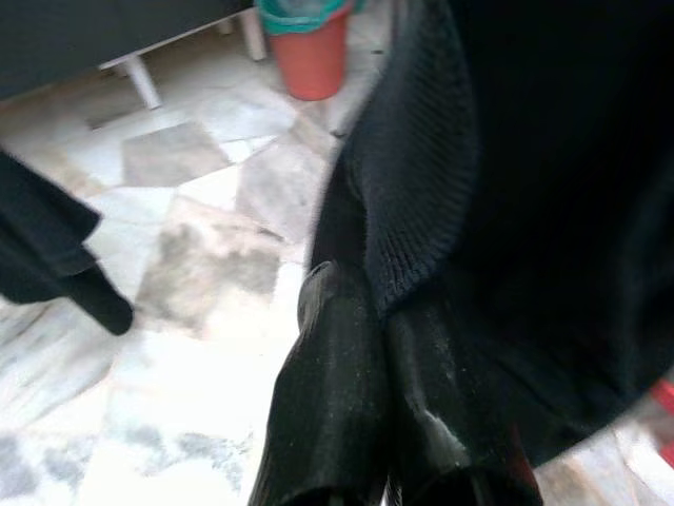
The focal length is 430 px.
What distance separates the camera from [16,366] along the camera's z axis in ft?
2.720

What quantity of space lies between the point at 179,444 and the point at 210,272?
1.150 ft

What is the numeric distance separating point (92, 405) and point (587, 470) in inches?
34.67

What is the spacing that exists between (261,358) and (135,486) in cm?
28.9

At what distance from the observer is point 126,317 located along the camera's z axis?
2.530ft

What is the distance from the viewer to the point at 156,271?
94.4 cm

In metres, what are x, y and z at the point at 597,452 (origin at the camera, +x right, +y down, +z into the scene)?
(0.431, 0.349, 0.728)

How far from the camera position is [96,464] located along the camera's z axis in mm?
723

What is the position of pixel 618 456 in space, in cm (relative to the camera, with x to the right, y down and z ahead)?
(46.4, 35.4, 72.4)

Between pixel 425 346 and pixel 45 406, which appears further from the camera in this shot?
pixel 45 406

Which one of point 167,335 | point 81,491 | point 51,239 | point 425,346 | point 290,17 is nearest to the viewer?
point 425,346

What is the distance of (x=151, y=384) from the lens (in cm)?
79.9

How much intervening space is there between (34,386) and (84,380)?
0.096 metres

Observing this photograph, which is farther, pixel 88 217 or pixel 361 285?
pixel 88 217

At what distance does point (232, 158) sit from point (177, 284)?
393mm

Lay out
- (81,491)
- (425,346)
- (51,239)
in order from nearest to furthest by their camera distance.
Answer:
(425,346)
(51,239)
(81,491)

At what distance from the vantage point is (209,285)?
91.7cm

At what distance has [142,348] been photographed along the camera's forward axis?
840 millimetres

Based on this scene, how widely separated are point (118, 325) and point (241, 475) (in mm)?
342

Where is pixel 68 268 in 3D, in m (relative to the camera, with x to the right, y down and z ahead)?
(-0.343, 0.024, 0.523)

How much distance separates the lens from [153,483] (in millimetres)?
703

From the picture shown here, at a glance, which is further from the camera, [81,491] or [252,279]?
[252,279]

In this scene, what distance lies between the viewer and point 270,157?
1.139 m
